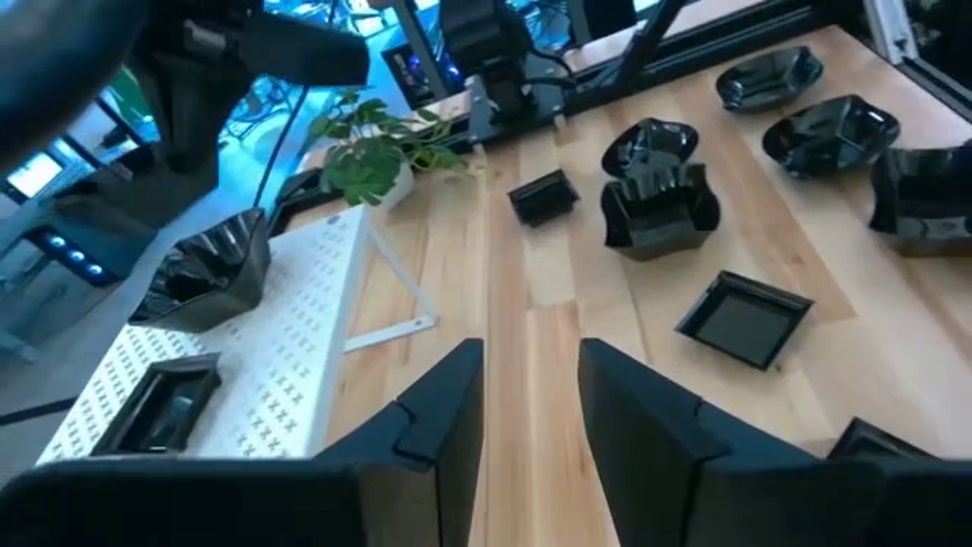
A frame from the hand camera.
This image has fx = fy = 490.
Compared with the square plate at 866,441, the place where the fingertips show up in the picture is higher.
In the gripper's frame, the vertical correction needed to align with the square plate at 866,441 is 4.4 in down.
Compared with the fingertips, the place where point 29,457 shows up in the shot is lower.
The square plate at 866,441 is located 9.6 in from the end effector's fingertips.
